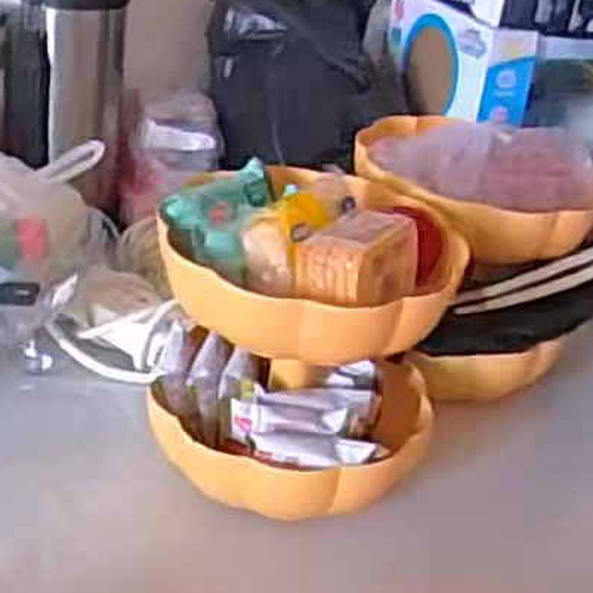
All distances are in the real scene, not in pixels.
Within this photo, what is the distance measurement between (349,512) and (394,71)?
564 mm

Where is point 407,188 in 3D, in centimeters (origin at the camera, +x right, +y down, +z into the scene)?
(7.3, -7.2, 67.5)

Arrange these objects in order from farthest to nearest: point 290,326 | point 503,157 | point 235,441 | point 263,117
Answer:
point 263,117 > point 503,157 > point 235,441 > point 290,326

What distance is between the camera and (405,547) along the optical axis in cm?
61.0

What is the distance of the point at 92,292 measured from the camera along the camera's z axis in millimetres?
771

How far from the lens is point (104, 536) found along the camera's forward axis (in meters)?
0.745

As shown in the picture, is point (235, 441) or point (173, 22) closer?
point (235, 441)

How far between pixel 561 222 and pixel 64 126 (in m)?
0.442

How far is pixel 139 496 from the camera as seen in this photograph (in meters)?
0.747

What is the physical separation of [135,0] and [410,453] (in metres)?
0.518

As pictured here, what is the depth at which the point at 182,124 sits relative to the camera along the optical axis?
35.67 inches

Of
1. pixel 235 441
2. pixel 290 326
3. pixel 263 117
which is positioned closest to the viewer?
pixel 290 326

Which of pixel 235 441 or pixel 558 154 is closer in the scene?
pixel 235 441

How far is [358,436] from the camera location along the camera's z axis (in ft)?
2.038

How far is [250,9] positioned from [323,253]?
1.409 feet

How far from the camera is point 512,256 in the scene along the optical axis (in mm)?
686

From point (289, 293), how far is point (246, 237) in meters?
0.046

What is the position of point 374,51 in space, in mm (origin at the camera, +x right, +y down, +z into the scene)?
(81, -253, 1041)

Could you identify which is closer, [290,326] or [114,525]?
[290,326]

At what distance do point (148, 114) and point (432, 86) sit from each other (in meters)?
0.308

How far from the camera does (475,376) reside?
73.2 cm

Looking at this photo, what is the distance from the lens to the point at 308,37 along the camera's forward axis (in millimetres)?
905

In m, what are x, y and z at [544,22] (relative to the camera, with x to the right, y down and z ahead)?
(0.215, -0.237, 0.882)
